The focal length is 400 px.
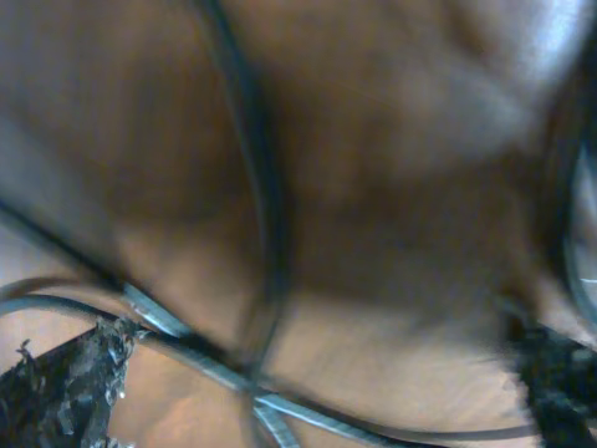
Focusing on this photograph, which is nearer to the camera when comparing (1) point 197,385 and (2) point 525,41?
(2) point 525,41

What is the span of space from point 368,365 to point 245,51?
86 mm

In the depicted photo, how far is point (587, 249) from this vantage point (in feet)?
0.25

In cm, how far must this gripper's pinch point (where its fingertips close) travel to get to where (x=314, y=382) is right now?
3.1

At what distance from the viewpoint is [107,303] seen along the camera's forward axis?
12.5 centimetres

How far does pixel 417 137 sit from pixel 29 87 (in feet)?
0.27

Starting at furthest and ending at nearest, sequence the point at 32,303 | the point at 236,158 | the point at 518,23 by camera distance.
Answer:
1. the point at 32,303
2. the point at 236,158
3. the point at 518,23

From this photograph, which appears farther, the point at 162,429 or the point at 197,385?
the point at 162,429

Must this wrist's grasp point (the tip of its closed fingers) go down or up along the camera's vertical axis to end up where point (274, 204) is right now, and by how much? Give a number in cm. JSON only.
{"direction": "up", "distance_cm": 3.9}

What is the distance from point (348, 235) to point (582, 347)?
5.3 cm

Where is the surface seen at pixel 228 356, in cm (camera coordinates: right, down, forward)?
(-2.2, 4.1, 12.6)

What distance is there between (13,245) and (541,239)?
0.14 metres

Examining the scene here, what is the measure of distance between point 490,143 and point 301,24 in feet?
0.13

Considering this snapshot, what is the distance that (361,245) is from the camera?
9.0cm

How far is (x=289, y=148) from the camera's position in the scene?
82 mm

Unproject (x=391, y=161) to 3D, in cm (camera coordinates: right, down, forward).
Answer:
(1.8, -1.2, 7.7)

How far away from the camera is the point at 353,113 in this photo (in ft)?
0.24

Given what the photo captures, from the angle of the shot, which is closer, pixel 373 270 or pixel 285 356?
pixel 373 270

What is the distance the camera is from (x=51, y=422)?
0.231 feet

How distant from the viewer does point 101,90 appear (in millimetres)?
85

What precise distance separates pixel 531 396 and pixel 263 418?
8.8 cm

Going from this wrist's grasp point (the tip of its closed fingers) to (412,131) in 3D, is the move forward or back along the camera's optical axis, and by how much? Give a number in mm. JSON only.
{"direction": "back", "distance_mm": 22}

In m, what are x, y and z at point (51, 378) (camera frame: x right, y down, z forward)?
(-0.045, 0.028, 0.075)

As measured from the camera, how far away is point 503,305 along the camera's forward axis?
0.293 feet

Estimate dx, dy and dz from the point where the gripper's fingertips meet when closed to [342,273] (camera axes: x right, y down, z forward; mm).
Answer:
(7, -23, 1)

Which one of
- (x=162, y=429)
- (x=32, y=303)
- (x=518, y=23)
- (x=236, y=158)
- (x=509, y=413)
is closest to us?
(x=518, y=23)

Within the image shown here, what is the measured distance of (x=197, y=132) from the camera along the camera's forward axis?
0.278 ft
